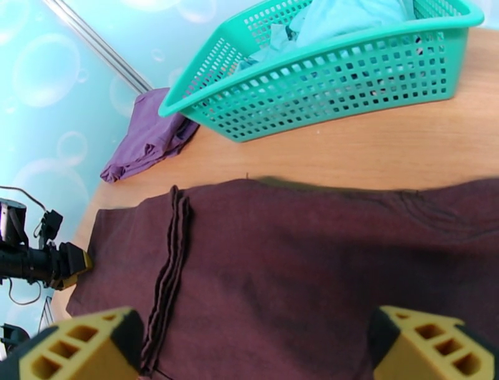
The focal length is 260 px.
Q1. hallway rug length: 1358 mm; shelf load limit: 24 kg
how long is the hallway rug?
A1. 1358 mm

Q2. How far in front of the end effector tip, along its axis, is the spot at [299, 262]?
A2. around 8.3 cm

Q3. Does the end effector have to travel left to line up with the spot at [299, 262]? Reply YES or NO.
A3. NO

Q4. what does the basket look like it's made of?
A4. it looks like it's made of plastic.

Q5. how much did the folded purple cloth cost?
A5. can't tell from the photo

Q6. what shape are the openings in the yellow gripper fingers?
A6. they look roughly rectangular.

